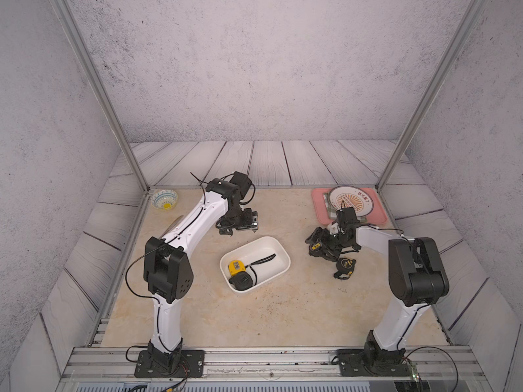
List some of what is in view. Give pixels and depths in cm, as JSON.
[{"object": "white plastic storage box", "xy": [266, 258], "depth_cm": 97.8}, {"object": "large black tape measure", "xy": [243, 281], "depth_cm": 87.7}, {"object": "aluminium front rail", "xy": [464, 369], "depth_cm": 73.0}, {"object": "patterned ceramic bowl", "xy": [161, 199], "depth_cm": 116.3}]
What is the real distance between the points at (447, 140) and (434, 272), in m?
0.57
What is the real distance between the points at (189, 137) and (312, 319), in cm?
85.9
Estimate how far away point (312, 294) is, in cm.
89.1
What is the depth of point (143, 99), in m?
0.94
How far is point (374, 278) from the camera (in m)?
0.94
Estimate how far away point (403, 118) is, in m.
1.00
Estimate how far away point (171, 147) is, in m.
1.10
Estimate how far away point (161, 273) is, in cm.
53.3
